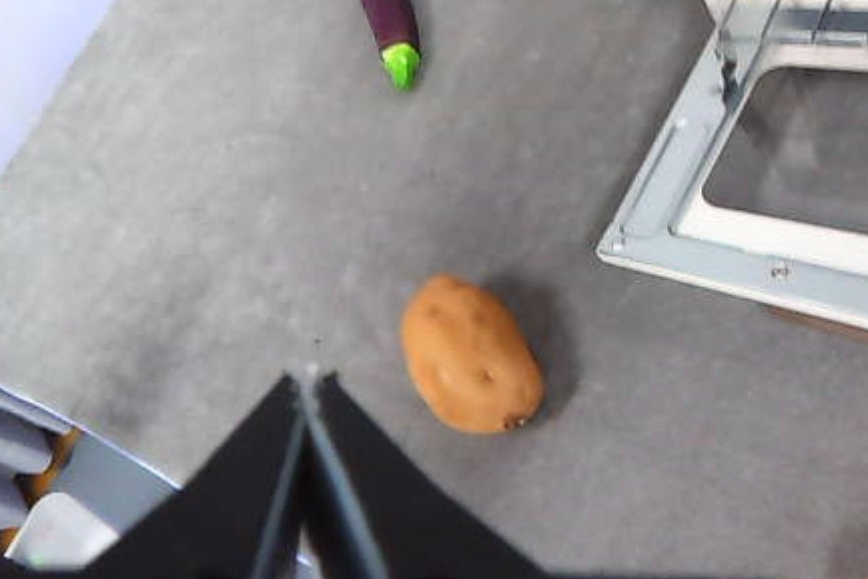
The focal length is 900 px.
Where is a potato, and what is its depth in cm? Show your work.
Location: (470, 361)
Opposite edges: (429, 282), (502, 429)
Apparent size = √((502 − 429)² + (429 − 282)²) = 164 px
True size ≈ 8.8 cm
Distance = focal length × true size ÷ apparent size = 900 × 8.8 ÷ 164 = 48.3 cm
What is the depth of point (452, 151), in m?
0.61
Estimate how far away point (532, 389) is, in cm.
45.7
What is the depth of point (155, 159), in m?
0.82
